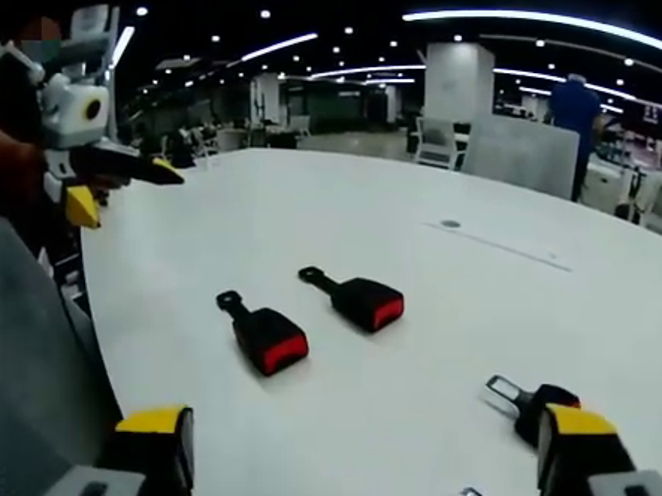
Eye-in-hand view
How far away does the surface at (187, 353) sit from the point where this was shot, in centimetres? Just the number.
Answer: 28.2
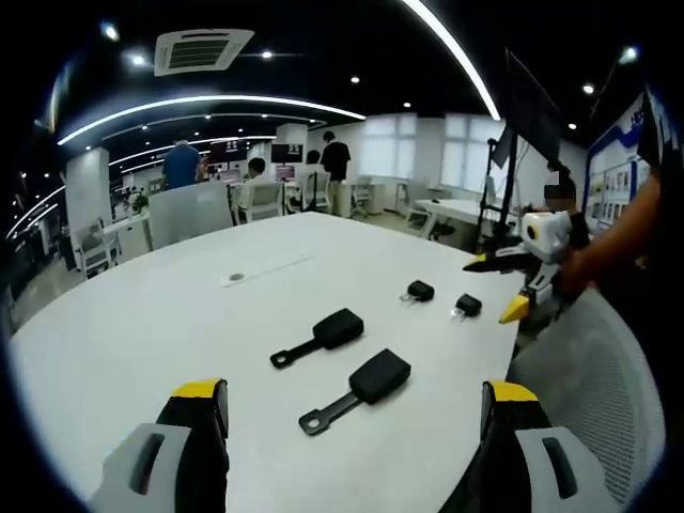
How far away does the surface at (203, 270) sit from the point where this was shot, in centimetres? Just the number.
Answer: 54.5
